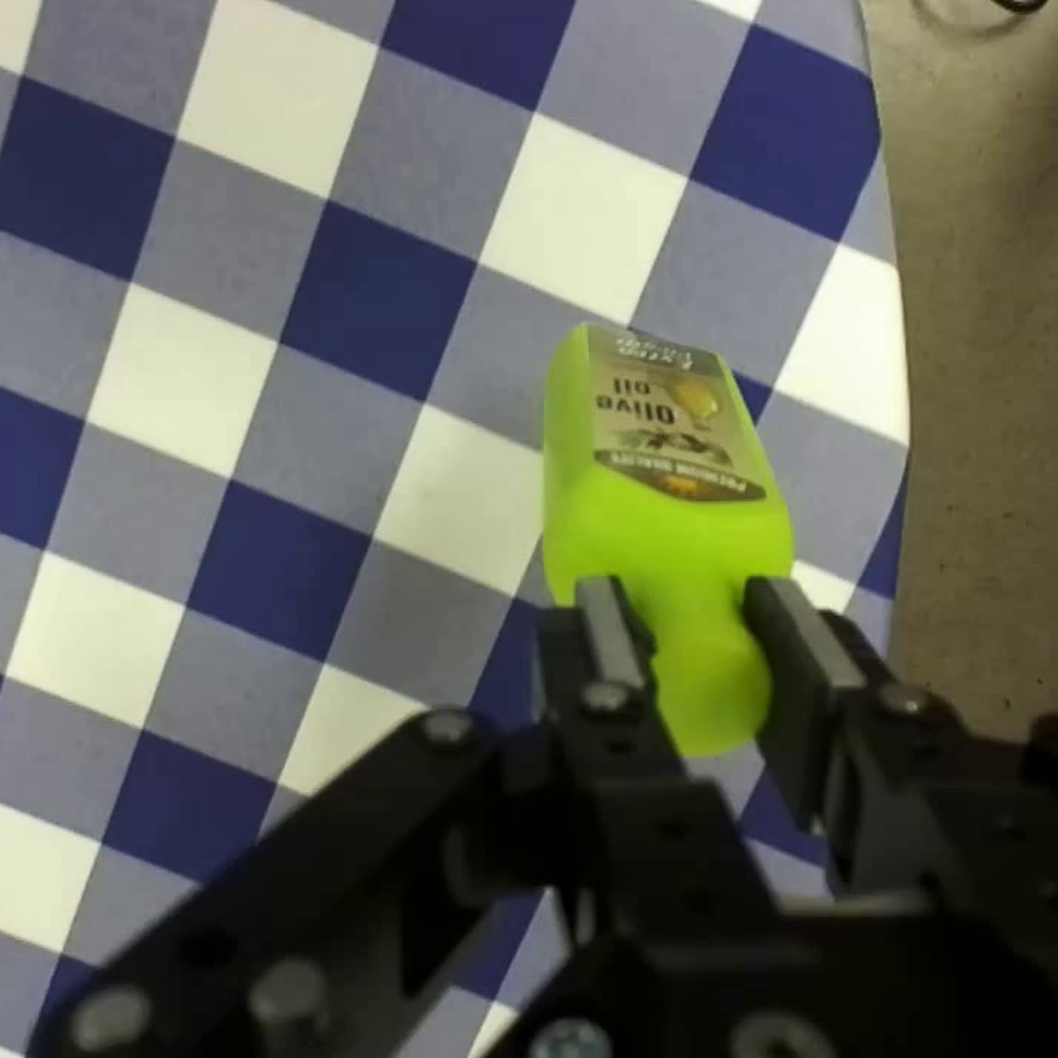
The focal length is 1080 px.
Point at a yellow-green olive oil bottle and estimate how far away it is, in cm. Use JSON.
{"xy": [669, 516], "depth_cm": 16.9}
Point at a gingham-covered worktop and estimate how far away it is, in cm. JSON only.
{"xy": [132, 369], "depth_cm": 29.8}
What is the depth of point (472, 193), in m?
0.283
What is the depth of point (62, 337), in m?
0.297
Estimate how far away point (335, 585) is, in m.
0.308
